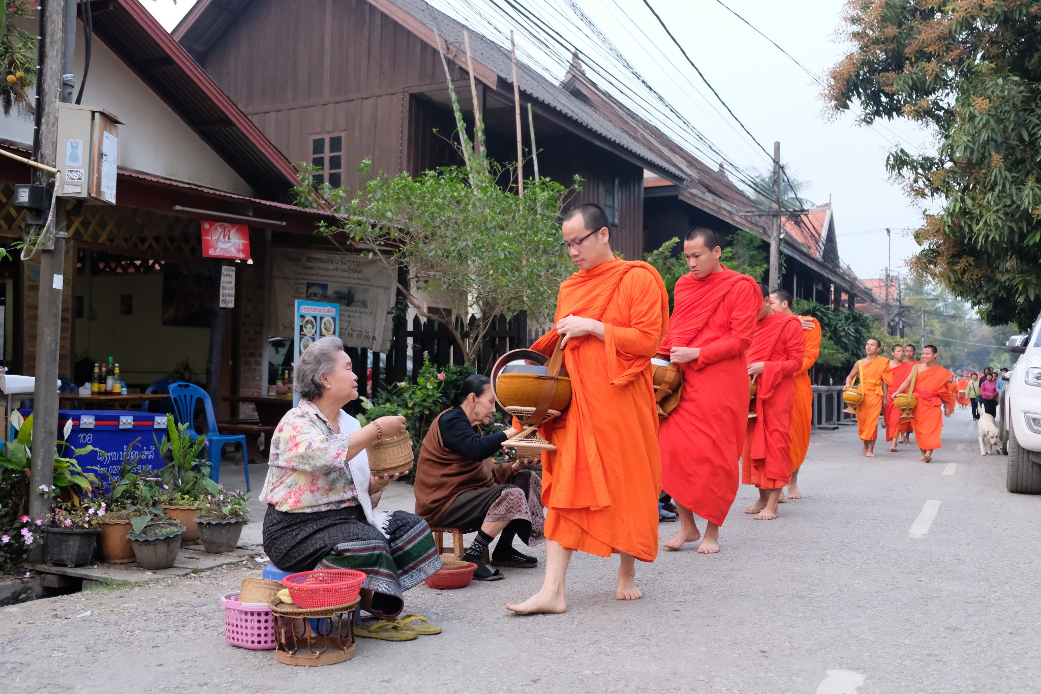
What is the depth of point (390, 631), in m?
3.690
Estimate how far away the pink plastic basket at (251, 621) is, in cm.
352.7
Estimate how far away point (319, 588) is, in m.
3.305
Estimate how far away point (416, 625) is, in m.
3.768
